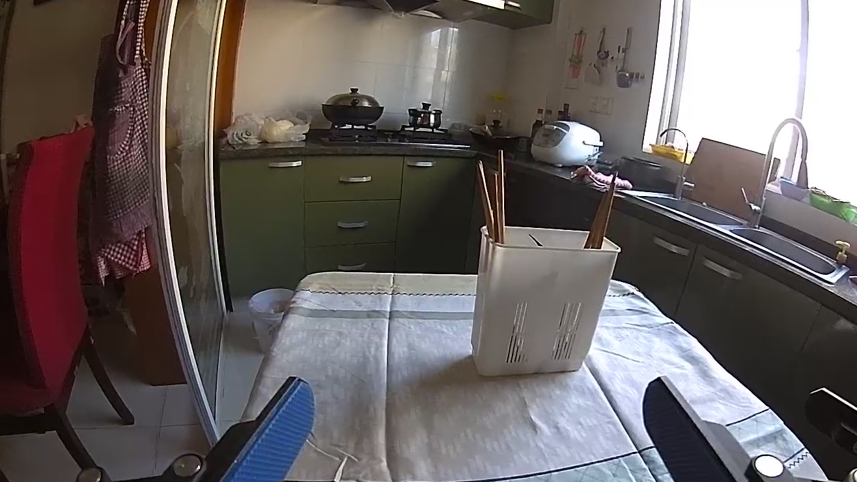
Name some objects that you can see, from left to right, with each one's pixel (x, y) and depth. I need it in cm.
white trash bin: [267, 307], 156.4 cm
black wok with lid: [355, 107], 177.5 cm
white dish rack: [540, 295], 40.7 cm
white rice cooker: [559, 142], 170.2 cm
wooden chopstick: [594, 240], 44.6 cm
stainless steel sink: [702, 212], 133.2 cm
wooden cutting board: [719, 172], 137.4 cm
stainless steel sink: [799, 256], 99.8 cm

